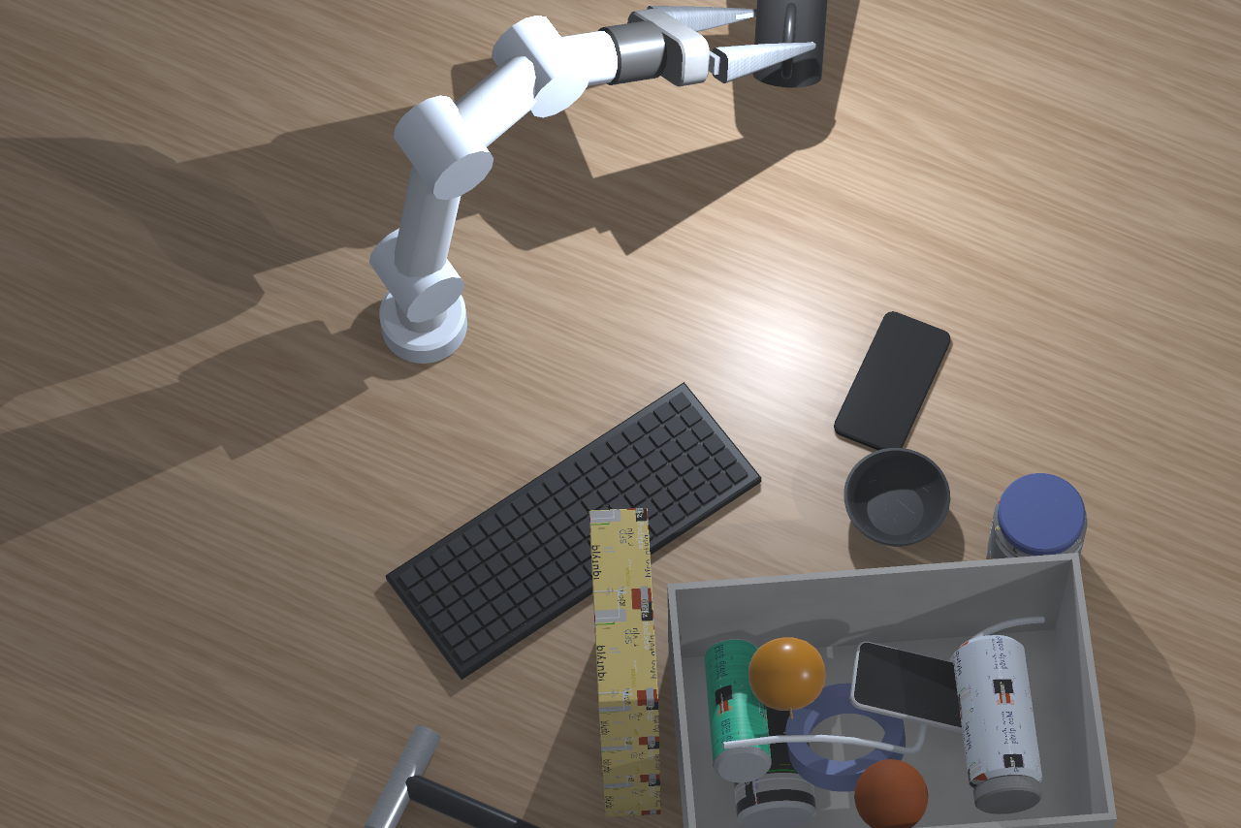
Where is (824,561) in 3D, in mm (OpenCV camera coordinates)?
(199, 144, 3450)

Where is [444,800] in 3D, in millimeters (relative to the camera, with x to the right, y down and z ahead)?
(-165, 363, 3322)

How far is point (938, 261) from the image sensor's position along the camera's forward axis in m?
3.595

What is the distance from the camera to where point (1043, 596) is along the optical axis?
333.6 centimetres

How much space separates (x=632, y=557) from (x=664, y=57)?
0.549 meters

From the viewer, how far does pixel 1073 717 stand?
131.13 inches

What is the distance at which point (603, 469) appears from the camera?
3483mm

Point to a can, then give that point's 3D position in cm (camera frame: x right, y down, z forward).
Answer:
[735, 712], at (10.5, 27.3, 323.9)

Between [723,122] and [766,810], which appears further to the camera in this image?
[723,122]

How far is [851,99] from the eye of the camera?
368.1 centimetres

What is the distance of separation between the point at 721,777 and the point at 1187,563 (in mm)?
536

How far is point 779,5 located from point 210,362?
0.671 m

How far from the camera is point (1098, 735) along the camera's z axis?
125.41 inches

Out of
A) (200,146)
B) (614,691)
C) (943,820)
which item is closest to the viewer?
(614,691)

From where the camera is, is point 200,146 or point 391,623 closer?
point 391,623

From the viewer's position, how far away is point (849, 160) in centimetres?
364.9

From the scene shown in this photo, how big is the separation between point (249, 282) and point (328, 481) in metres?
0.240

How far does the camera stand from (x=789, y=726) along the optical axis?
10.732 feet
